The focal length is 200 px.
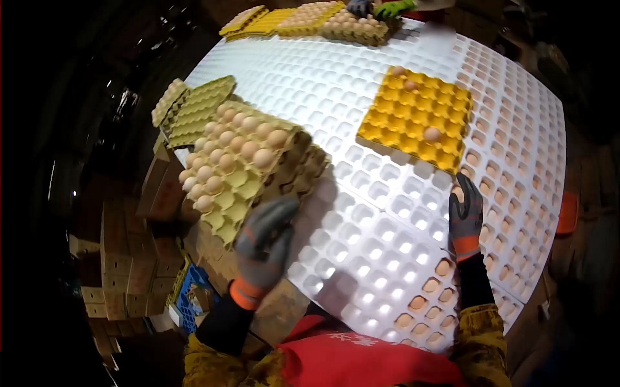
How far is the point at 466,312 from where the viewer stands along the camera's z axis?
0.28m

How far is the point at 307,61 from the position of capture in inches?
27.68

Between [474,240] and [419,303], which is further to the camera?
[419,303]

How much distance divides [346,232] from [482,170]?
42.3 cm

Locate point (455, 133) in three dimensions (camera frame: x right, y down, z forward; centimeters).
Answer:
(34.5, -17.8, 44.7)

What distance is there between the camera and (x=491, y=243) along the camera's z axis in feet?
1.28

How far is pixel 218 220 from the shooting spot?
0.36 meters

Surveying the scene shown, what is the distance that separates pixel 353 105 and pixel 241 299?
594 mm

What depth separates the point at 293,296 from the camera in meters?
1.49

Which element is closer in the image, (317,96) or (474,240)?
(474,240)

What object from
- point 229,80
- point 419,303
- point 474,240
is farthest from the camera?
point 229,80

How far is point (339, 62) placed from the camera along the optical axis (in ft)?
2.14

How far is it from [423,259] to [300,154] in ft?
1.34

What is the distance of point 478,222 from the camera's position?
0.999 feet

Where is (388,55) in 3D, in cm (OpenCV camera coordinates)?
(22.7, -55.6, 59.8)

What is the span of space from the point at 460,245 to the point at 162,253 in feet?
8.19

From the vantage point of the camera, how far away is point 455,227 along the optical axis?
1.081 ft

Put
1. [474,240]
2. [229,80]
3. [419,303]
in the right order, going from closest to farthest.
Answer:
1. [474,240]
2. [419,303]
3. [229,80]

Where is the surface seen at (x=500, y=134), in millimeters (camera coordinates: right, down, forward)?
(530, -199, 424)

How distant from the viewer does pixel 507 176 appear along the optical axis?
0.40 m

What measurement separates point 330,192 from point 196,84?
1.38 m

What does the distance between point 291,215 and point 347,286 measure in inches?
12.52
